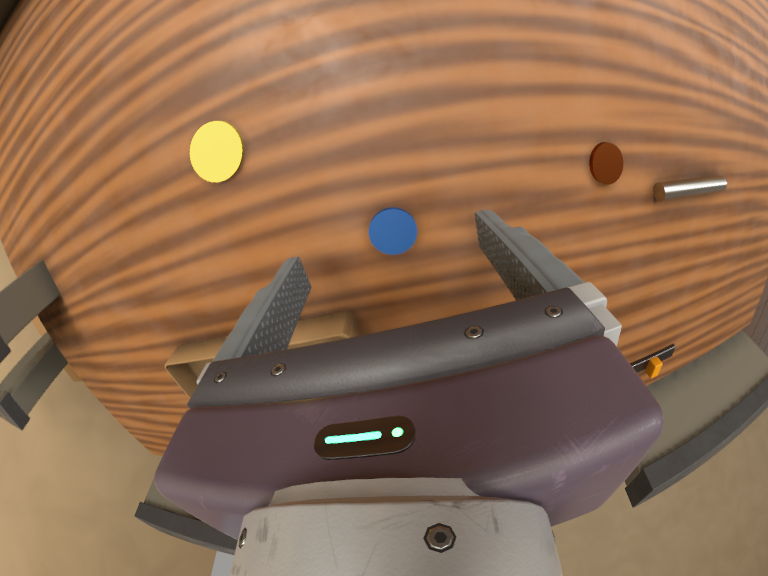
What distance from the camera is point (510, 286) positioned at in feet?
0.427

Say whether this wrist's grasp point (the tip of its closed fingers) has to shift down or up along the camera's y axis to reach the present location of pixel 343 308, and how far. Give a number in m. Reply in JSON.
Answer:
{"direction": "down", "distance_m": 0.041}

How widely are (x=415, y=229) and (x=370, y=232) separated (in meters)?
0.033

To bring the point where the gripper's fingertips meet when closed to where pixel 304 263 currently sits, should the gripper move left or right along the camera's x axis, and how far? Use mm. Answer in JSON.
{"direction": "left", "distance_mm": 67}

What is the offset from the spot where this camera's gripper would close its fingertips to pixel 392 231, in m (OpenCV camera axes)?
(0.003, -0.019, 0.036)

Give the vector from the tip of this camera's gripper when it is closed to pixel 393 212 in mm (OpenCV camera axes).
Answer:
(4, -31, 29)

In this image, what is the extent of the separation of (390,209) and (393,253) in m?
0.035

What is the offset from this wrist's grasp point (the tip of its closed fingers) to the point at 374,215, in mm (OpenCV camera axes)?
(-10, -31, 35)

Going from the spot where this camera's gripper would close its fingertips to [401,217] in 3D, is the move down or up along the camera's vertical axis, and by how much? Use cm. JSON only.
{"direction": "up", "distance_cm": 2.8}

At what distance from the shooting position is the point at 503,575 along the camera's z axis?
0.023 m

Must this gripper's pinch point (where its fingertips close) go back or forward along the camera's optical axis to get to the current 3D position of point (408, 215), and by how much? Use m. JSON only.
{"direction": "forward", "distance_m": 0.030}

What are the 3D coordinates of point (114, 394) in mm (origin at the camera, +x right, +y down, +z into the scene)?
(-475, 188, 361)

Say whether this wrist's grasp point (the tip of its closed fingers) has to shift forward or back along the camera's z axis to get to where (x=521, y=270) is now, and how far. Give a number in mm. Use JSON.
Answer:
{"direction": "back", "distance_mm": 73}

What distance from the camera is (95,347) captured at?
30.4 cm

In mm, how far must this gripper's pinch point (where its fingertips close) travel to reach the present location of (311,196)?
77

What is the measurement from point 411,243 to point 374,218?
3.4 centimetres

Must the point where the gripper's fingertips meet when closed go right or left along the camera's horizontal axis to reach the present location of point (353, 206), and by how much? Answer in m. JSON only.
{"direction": "left", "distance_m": 0.025}

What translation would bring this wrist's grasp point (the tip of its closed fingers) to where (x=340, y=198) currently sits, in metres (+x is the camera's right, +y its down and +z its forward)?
(-0.035, -0.042, 0.029)

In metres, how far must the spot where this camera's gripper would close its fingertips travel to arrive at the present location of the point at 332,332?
0.088

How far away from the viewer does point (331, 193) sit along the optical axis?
211mm
